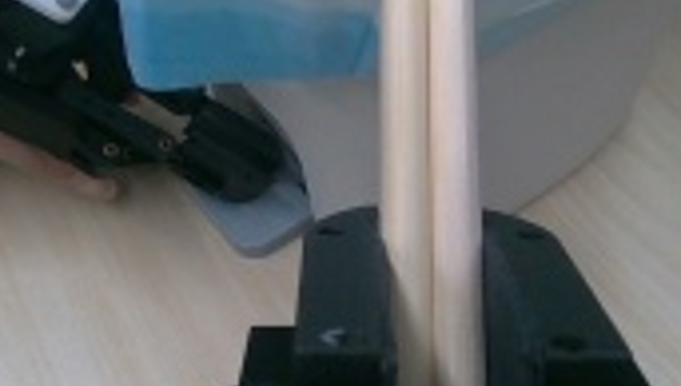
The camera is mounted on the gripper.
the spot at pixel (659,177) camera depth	384 mm
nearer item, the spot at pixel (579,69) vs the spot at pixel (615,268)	The spot at pixel (579,69)
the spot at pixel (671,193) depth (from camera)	379 mm
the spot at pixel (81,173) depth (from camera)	359 mm
